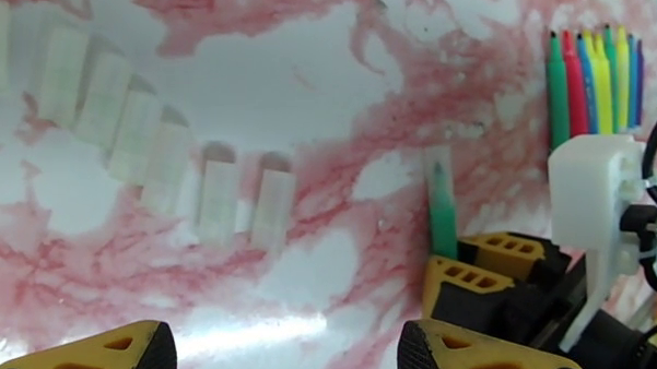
Which side of the image centre has room free of the yellow pen at pixel column 602, row 83, right or left?
left
If the photo is trimmed a little at a time from the top, which of the red pen at pixel column 577, row 108 or the blue pen at pixel column 581, row 44 gets cut off first?
the blue pen
Does a band rising from the image's bottom edge touch the red pen at pixel column 577, row 108 before it touches the blue pen at pixel column 581, row 44?
yes
